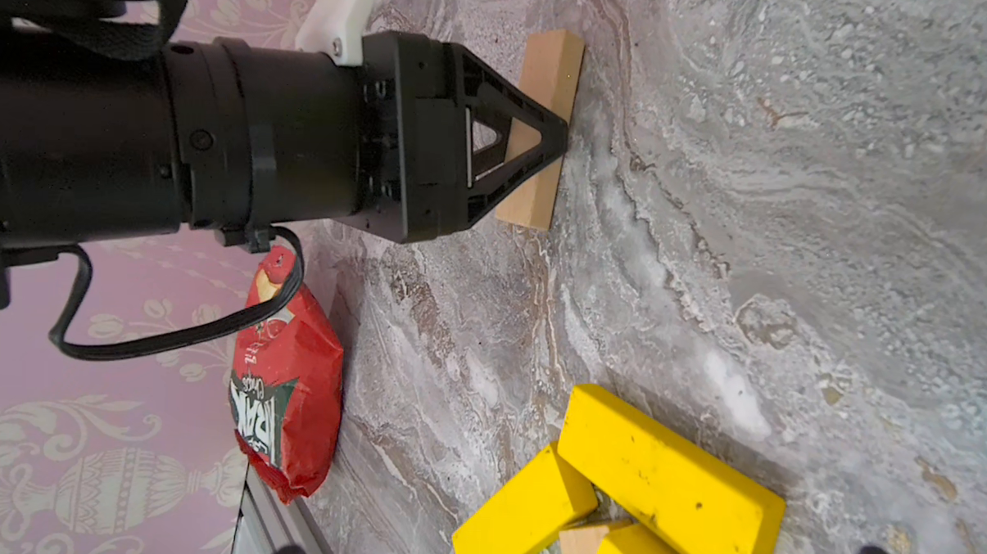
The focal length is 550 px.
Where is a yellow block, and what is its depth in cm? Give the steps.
Location: (706, 509)
Opposite edges: (644, 524), (694, 444)
Apparent span = √((694 - 644)² + (524 - 444)²) = 94 px
Physical span ≈ 3.3 cm
Distance from the camera = focal length × physical span / apparent span = 550 × 3.3 / 94 = 19.3 cm
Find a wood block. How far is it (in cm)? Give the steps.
Location: (548, 495)
Opposite edges: (493, 495), (537, 552)
Apparent span = √((537 - 493)² + (552 - 495)²) = 72 px
Physical span ≈ 3.3 cm
Distance from the camera = focal length × physical span / apparent span = 550 × 3.3 / 72 = 25.2 cm
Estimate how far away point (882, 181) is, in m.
0.167
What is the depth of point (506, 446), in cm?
28.2
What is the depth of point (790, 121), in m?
0.191
